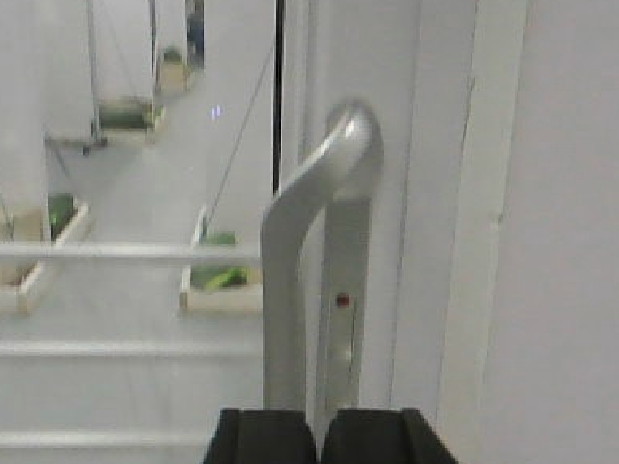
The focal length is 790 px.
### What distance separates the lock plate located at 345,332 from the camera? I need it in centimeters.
About 49.7 cm from the camera.

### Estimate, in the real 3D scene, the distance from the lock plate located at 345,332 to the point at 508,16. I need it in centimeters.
Looks like 21.1 cm.

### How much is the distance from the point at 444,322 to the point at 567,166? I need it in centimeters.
I get 12.4 cm.

